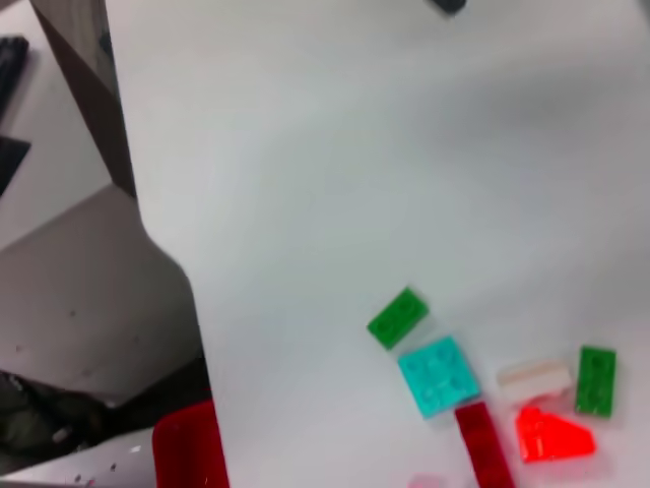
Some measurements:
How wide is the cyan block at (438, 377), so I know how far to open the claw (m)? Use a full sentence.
A gripper closing on the cyan block at (438, 377) needs an opening of about 0.03m.
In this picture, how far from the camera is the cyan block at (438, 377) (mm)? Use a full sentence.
The cyan block at (438, 377) has a depth from the camera of 308mm.
